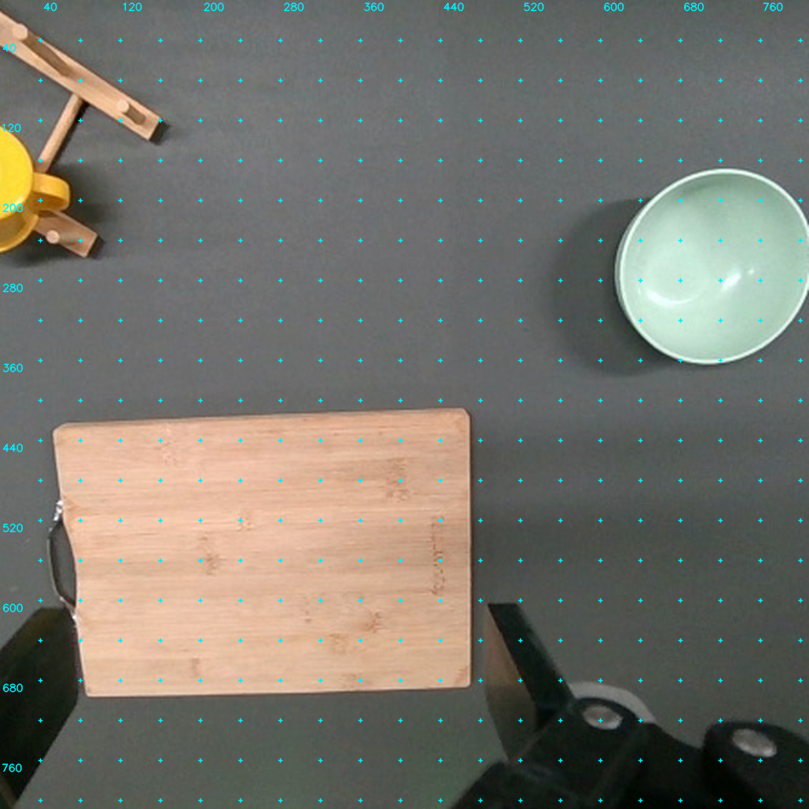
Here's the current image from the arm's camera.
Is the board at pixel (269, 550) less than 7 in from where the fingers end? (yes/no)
No
